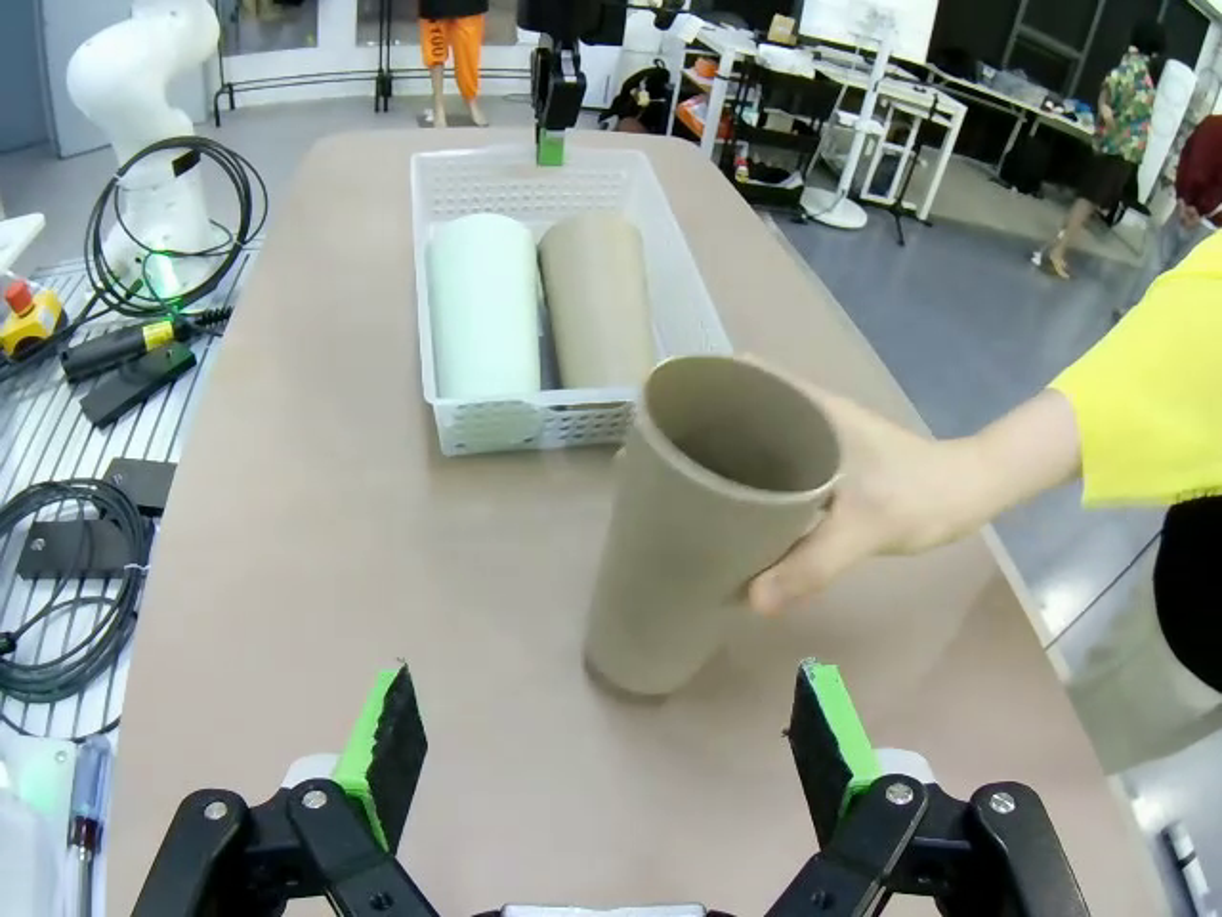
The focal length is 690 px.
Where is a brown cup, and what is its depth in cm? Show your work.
Pixel: (676, 524)
Endpoints: (616, 501), (778, 558)
Size in the image = √((778 - 616)² + (558 - 501)²) = 172 px
True size ≈ 6.8 cm
Distance = focal length · true size / size in the image = 690 · 6.8 / 172 = 27.3 cm
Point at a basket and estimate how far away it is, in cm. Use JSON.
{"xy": [499, 180], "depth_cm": 56.7}
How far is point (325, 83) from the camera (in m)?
3.33
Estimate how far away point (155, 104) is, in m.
0.60
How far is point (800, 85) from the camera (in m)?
2.56
